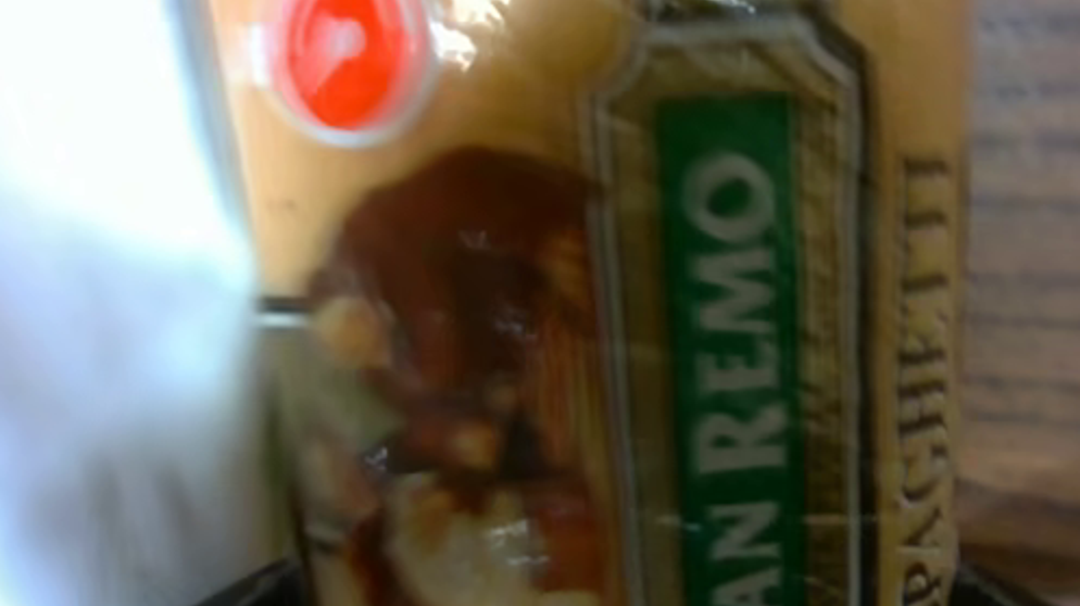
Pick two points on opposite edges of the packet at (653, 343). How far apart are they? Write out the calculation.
Real size ≈ 7.5 cm
Edges: (277, 343), (955, 343)
Size in pixels = 955 − 277 = 678 px
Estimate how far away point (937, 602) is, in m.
0.081
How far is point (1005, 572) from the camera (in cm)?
10.1
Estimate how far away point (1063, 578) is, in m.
0.100
